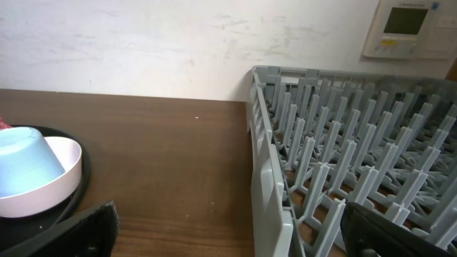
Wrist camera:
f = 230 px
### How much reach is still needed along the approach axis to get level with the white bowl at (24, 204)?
12.7 centimetres

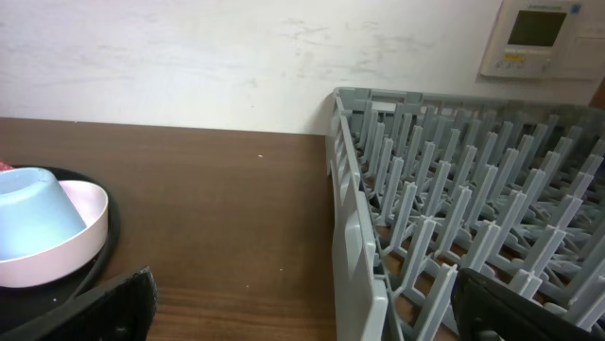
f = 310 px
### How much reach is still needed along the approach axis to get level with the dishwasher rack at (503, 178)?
29.0 centimetres

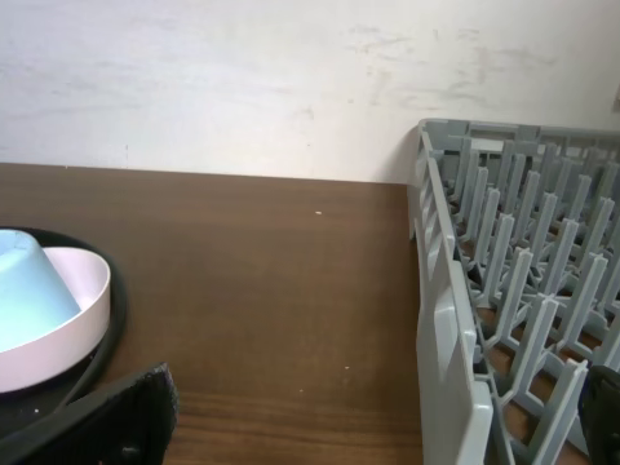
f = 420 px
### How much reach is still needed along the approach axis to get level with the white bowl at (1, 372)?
12.6 centimetres

